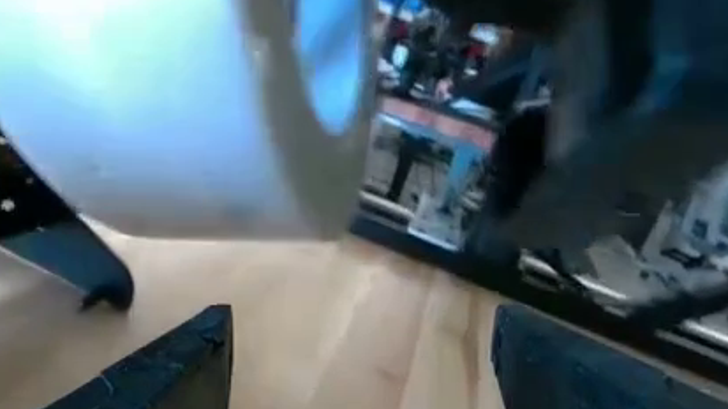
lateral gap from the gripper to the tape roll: left: 1.1 in
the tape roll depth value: 2.4 in
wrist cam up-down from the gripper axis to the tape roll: up: 2.2 in
